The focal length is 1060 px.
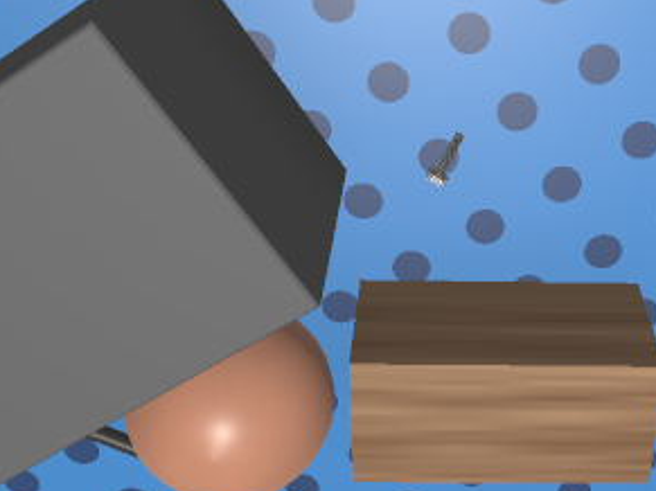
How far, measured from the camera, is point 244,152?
27.6 centimetres

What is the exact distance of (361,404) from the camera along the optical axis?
0.32 m

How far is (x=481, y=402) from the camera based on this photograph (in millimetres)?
318

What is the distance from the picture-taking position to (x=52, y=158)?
25.4 cm

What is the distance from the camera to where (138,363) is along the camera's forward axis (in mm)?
279

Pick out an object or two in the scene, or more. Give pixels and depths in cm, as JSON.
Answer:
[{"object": "box", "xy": [71, 228], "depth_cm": 26.2}, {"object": "bolt", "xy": [445, 161], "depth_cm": 33.4}, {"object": "ball", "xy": [240, 420], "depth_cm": 31.5}, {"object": "block", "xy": [503, 384], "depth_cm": 31.5}]
